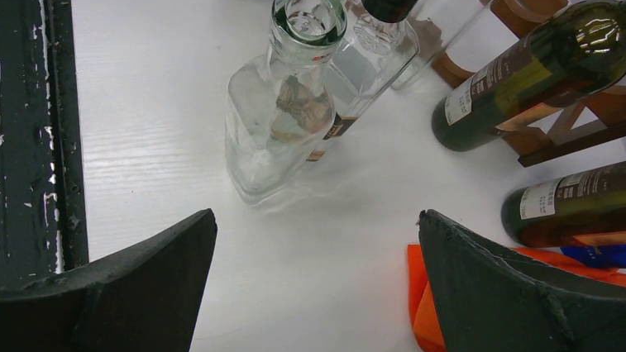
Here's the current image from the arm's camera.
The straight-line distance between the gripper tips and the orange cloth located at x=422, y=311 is 25.0 cm.
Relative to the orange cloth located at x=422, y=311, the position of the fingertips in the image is higher.
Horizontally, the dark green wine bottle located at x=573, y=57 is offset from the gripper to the right.
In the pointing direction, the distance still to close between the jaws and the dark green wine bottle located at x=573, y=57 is 16.2 cm.
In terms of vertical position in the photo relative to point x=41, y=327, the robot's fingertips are further up.
